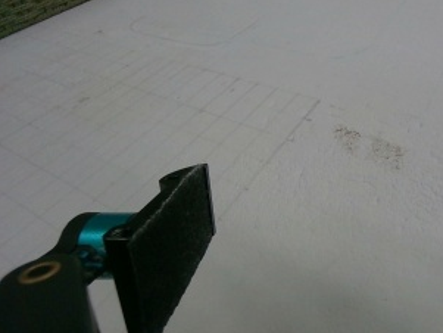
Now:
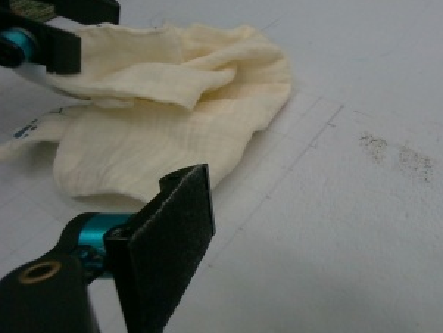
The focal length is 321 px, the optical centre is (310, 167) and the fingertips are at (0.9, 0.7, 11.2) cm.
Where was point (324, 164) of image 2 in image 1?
[300, 156]
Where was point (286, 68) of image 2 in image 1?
[265, 67]
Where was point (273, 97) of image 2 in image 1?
[252, 95]
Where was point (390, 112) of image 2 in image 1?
[364, 106]
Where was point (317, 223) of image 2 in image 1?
[293, 210]
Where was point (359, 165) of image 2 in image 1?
[334, 156]
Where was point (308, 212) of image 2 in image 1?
[284, 201]
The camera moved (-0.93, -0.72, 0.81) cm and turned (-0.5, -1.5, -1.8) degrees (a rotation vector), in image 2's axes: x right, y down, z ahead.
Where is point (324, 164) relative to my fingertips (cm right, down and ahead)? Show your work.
Same point in image 1: (300, 156)
Lens distortion: small
Without the rotation = (300, 156) rotated by (0.5, 1.5, 1.8) degrees = (309, 153)
Parallax in x = 309 - 324 = -15 px
Pixels from centre = 309 - 310 = -1 px
Depth = (focal length × move right - pixels from centre × move ahead) / parallax = (321 × (-0.93) - (-1) × 0.81) / (-15) = (-298.53 - (-0.81)) / (-15) = -297.72 / (-15) = 19.8 cm
Right of the camera = (x - centre x) × depth / focal length = (324 - 310) × 19.8 / 321 = 0.9 cm
Down from the camera = (y - centre y) × depth / focal length = (164 - 167) × 19.8 / 321 = -0.2 cm
Offset = (right, down, depth) - fingertips = (0.9, -0.2, 19.8) - (0.9, 0.7, 11.2) = (0.0, -0.9, 8.6) cm
Would the fingertips close on that exact spot? no
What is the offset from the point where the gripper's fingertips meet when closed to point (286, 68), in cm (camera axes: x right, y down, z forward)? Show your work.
Same point in image 1: (265, 67)
Lens distortion: small
Without the rotation = (265, 67) rotated by (0.5, 1.5, 1.8) degrees = (277, 63)
Parallax in x = 277 - 286 = -9 px, too small to triangulate
Depth ≈ 24.2 cm
Right of the camera = (x - centre x) × depth / focal length = (286 - 310) × 24.2 / 321 = -1.8 cm
Down from the camera = (y - centre y) × depth / focal length = (68 - 167) × 24.2 / 321 = -7.5 cm
Offset = (right, down, depth) - fingertips = (-1.8, -7.5, 24.2) - (0.9, 0.7, 11.2) = (-2.7, -8.2, 13.0) cm
Would the fingertips close on that exact spot? no
